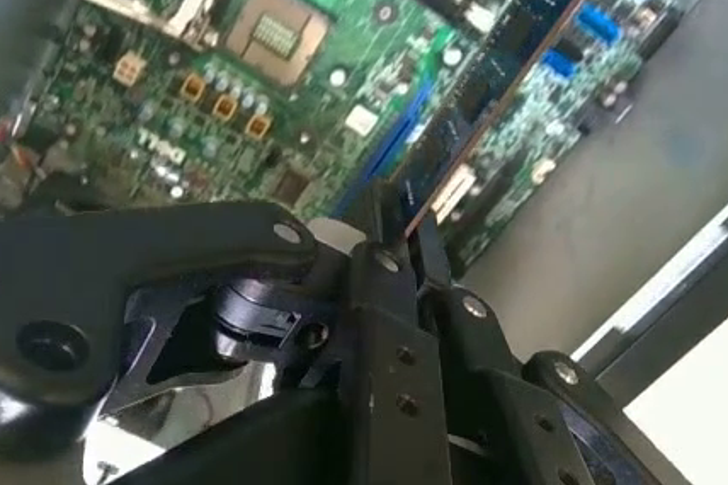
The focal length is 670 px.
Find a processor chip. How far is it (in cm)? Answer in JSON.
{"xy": [276, 34], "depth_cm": 32.4}
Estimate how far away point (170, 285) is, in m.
0.09
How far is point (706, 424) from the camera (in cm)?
48.9
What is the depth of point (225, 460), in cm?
7.2
